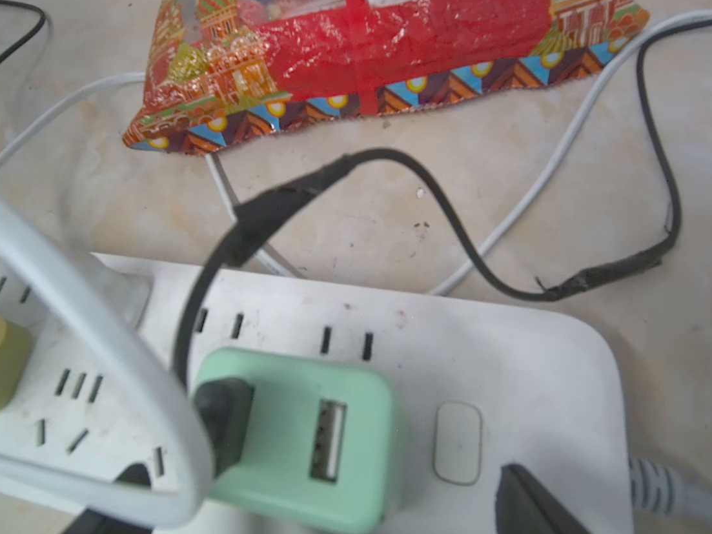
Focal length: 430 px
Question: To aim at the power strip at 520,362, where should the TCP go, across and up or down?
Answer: 0.050 m to the right, 0.005 m up

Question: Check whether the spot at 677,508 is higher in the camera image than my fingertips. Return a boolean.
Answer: false

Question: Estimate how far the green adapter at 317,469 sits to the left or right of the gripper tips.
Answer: 0.002 m to the left

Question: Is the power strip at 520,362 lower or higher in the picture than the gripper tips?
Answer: higher

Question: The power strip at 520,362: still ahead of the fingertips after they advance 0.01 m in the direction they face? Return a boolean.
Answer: true

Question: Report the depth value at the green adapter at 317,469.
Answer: 0.076 m

